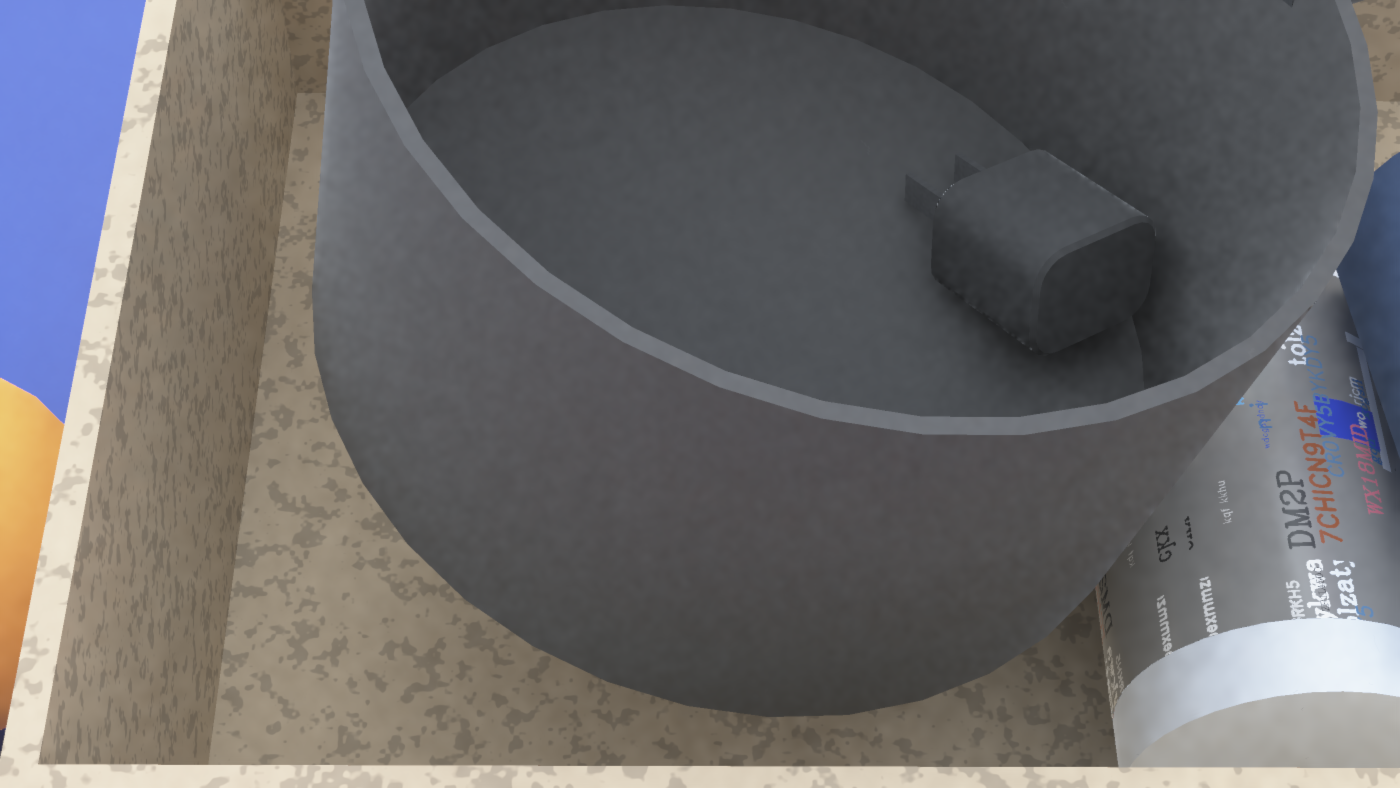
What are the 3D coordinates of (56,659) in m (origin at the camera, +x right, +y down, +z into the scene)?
(-0.097, 0.040, 0.354)

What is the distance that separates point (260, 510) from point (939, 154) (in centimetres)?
16.5

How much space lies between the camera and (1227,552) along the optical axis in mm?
434

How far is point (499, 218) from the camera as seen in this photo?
1.473 ft

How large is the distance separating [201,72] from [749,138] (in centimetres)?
10.9

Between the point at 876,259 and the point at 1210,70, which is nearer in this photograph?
the point at 1210,70

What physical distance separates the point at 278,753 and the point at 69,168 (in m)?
0.175

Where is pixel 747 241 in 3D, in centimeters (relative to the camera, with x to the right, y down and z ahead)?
(0.9, -3.0, 45.8)

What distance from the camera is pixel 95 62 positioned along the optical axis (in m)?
0.595

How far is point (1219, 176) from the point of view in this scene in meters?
0.434

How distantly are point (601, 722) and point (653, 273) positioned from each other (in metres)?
0.096

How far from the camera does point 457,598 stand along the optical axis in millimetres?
498

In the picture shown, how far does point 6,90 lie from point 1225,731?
0.343m

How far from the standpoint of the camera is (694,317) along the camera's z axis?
445 millimetres

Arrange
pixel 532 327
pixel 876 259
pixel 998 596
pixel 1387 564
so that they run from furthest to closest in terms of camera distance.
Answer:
pixel 876 259, pixel 1387 564, pixel 998 596, pixel 532 327

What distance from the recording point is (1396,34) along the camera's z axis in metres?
0.572

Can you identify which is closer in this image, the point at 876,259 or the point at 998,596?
the point at 998,596

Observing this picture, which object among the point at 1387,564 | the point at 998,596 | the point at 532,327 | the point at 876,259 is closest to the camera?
the point at 532,327

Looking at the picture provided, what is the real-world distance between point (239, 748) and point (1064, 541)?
189mm

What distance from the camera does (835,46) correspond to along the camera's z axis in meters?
0.493

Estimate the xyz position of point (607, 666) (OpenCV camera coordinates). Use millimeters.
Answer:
(-16, 46, 399)

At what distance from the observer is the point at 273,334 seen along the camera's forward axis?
1.771ft

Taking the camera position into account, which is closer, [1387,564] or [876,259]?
[1387,564]
